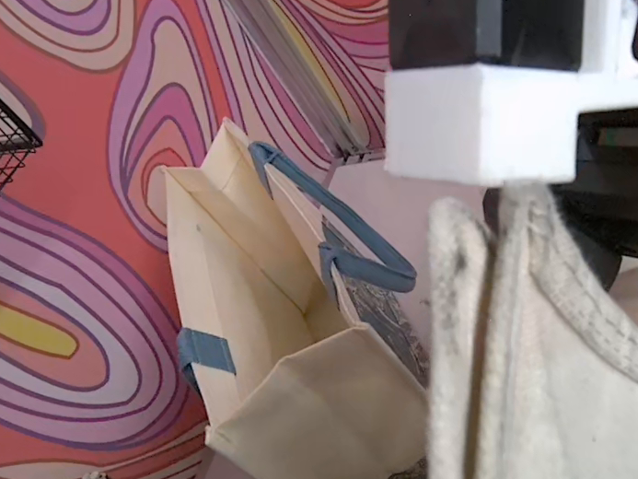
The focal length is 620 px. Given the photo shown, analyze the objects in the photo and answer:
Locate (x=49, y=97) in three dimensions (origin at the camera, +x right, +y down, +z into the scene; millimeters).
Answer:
(-246, -125, 693)

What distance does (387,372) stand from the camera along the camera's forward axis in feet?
1.331

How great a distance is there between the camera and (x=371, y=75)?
89.6cm

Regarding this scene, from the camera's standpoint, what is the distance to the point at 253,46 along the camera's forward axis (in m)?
0.900

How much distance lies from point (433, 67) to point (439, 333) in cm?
6.1

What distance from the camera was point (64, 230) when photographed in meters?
0.689

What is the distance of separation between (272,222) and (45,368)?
0.248 metres

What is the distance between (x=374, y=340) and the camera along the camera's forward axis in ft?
1.252

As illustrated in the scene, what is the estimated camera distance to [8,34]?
67.2 cm

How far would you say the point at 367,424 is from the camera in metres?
0.434

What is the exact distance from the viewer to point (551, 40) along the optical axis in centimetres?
11.7

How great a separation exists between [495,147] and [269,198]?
1.724 feet

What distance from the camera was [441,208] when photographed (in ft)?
0.288

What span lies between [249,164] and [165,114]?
0.216m

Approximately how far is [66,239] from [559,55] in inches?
25.17

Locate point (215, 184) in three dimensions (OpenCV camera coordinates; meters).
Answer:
(-0.088, -0.046, 0.631)

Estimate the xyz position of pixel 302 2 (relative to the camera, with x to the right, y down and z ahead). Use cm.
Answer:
(-0.9, -28.4, 85.4)

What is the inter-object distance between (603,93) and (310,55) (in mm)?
822
